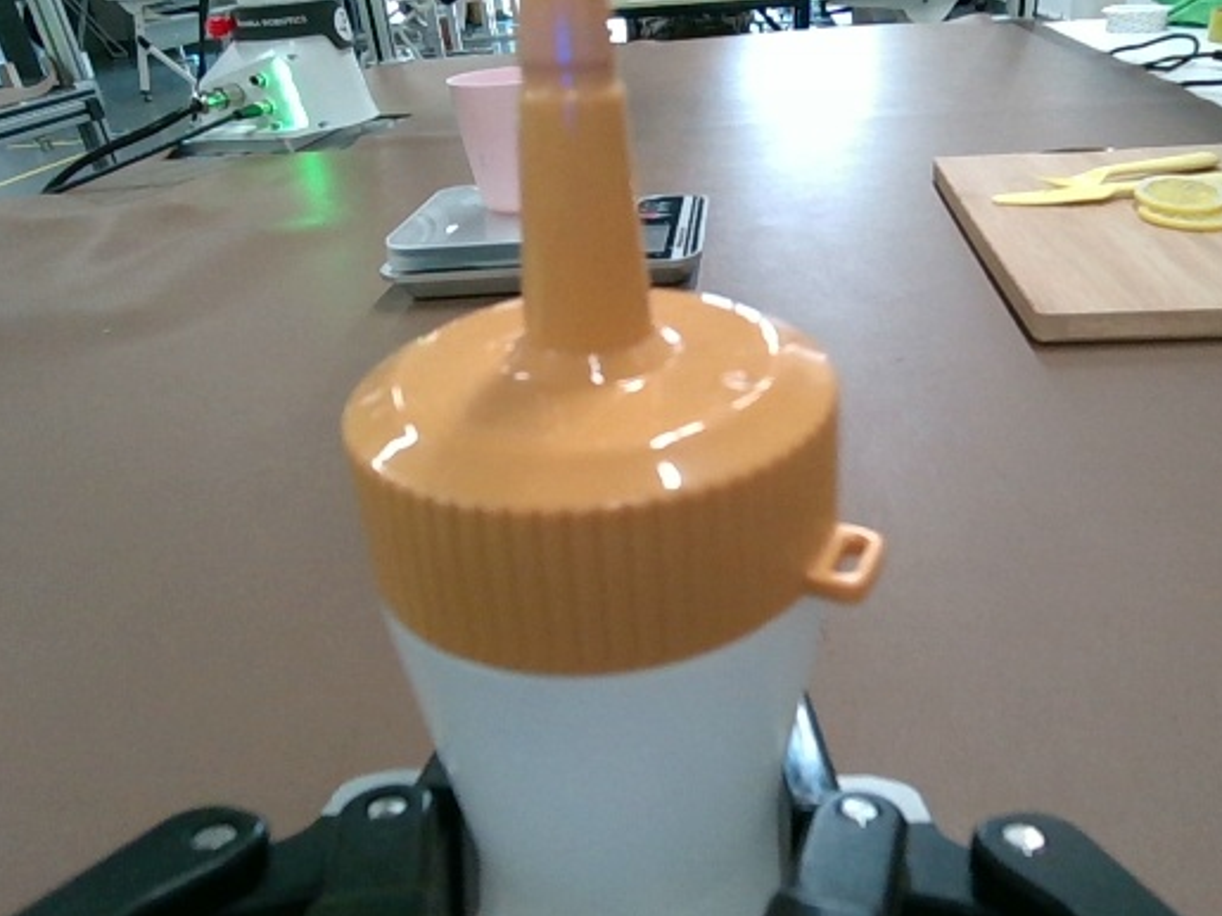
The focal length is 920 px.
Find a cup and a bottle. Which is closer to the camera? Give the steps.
Cup: pixel (482, 96), depth ≈ 55.0 cm
Bottle: pixel (594, 466), depth ≈ 8.8 cm
Comparison: 8.8 < 55.0
Answer: bottle
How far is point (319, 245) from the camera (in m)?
0.70
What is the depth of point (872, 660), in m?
0.28
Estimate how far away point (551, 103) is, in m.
0.09
